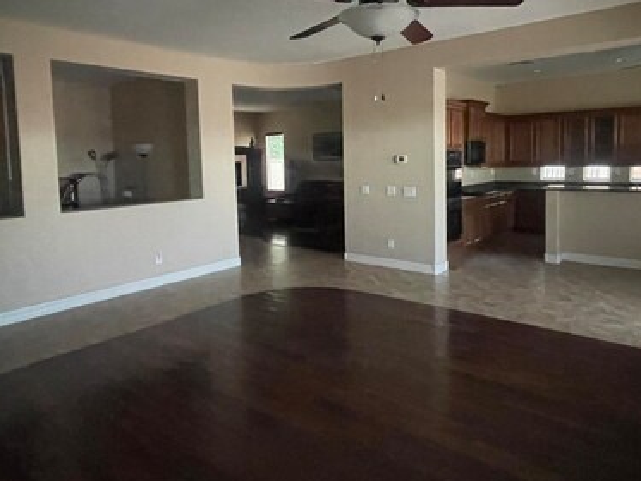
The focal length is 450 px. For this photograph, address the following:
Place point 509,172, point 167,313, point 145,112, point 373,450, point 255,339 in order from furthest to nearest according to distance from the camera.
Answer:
point 509,172 > point 145,112 > point 167,313 > point 255,339 > point 373,450

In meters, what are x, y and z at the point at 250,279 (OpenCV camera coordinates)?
(-0.88, 0.45, 5.76)

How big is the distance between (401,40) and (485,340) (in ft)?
11.7

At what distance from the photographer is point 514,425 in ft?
8.31

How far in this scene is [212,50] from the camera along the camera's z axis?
536 cm

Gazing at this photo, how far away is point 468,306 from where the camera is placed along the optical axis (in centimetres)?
451

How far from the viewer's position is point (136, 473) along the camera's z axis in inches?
89.2

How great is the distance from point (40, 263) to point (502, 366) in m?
4.31

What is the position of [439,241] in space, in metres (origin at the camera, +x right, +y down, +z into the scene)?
(1.51, -0.02, 5.74)

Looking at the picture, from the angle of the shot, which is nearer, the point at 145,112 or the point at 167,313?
the point at 167,313

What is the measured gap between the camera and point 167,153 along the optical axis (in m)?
6.46

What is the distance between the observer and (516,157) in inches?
341

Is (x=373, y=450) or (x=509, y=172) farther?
(x=509, y=172)

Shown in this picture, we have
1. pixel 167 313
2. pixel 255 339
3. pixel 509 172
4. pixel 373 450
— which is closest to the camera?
pixel 373 450

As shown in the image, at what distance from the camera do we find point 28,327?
4.32 meters

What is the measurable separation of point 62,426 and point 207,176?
379 centimetres

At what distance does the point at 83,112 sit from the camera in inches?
271

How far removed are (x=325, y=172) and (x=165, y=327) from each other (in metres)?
6.30

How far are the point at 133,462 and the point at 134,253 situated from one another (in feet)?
11.2

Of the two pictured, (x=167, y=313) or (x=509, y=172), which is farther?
(x=509, y=172)

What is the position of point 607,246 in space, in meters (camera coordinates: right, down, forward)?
(3.82, 0.05, 5.98)

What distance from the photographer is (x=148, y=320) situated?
443 cm

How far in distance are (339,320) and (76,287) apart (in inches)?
112
